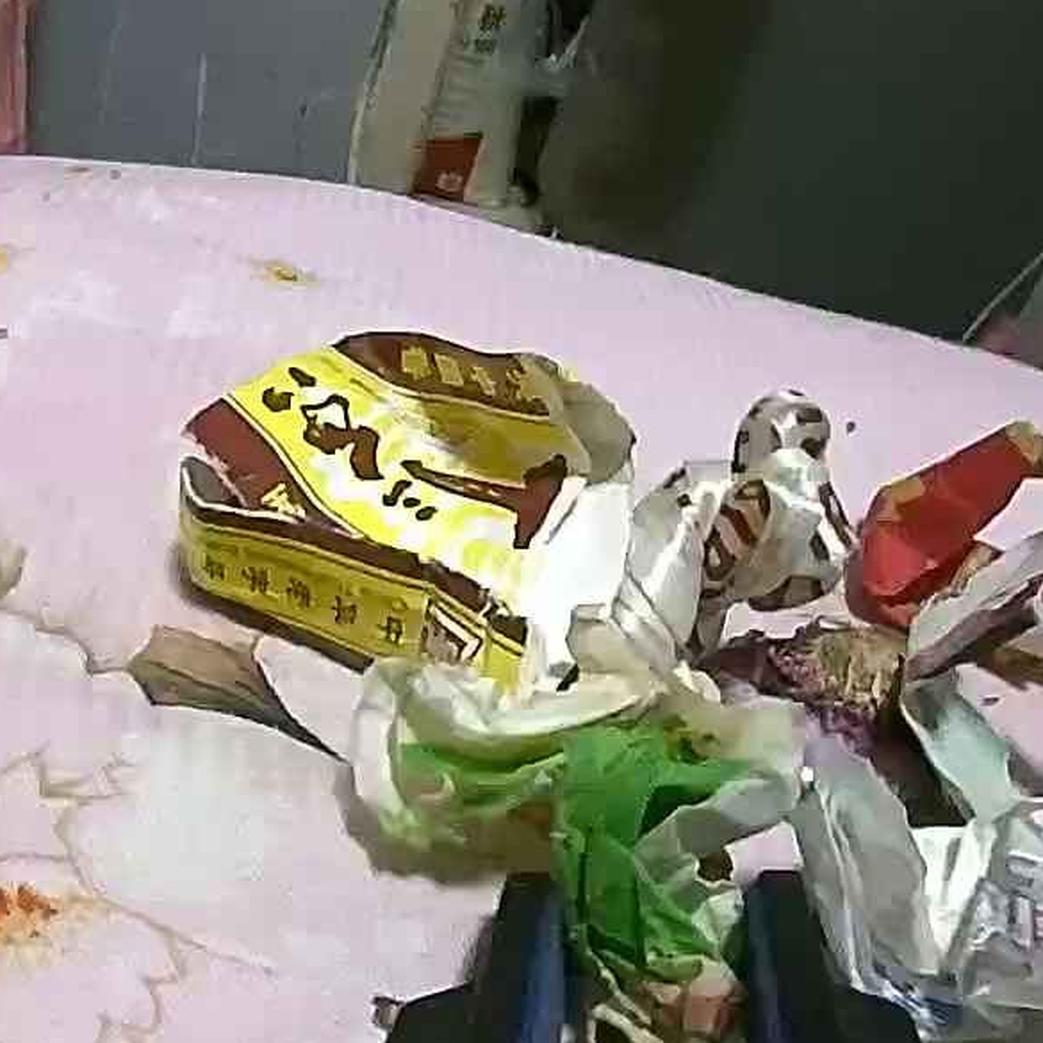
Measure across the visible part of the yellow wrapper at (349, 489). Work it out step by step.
Real size ≈ 5.8 cm
Edge pixels: (185, 460), (585, 532)
Size in the image = √((585 - 185)² + (532 - 460)²) = 406 px
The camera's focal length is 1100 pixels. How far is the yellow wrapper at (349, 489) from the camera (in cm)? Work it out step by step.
Distance = focal length · real size / size in the image = 1100 · 5.8 / 406 = 15.7 cm
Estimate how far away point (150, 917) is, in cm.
10.9
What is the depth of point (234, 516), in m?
0.141
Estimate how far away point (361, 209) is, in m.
0.260
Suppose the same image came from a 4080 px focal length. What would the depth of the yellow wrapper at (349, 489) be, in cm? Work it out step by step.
Distance = focal length · real size / size in the image = 4080 · 5.8 / 406 = 58.3 cm
